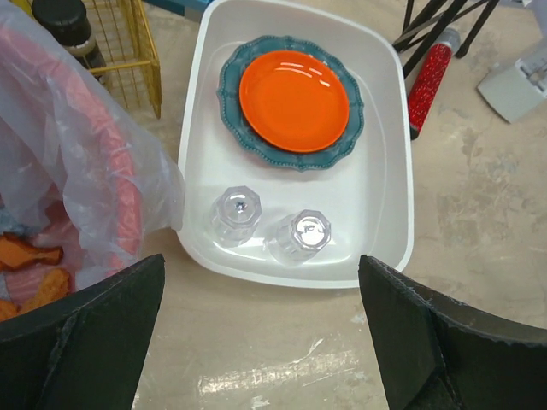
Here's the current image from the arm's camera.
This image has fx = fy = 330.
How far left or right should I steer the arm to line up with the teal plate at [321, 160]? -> Right: 6.6 centimeters
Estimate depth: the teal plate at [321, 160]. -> 43.3 centimeters
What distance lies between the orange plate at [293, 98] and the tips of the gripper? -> 34.8 centimeters
